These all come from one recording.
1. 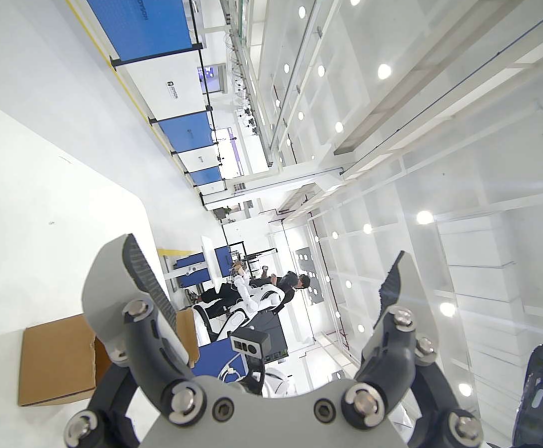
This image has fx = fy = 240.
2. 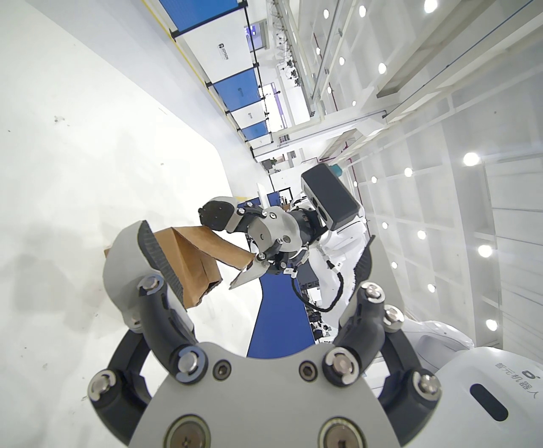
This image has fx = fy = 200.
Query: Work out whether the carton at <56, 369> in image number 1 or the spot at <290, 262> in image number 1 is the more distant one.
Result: spot at <290, 262> in image number 1
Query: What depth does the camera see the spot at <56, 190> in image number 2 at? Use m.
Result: 0.17
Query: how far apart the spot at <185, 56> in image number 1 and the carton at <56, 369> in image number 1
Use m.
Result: 3.92
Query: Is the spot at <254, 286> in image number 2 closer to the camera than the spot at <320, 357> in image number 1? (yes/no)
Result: Yes.
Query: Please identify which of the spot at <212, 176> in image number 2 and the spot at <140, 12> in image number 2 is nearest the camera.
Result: spot at <212, 176> in image number 2
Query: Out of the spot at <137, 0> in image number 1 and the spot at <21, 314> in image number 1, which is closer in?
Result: spot at <21, 314> in image number 1
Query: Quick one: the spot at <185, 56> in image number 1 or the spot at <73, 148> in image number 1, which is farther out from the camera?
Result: spot at <185, 56> in image number 1
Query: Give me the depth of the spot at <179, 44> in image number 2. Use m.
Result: 2.93
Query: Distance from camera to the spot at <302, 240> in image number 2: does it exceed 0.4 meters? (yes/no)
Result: No.
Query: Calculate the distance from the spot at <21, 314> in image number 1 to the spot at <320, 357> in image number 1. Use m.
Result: 7.42
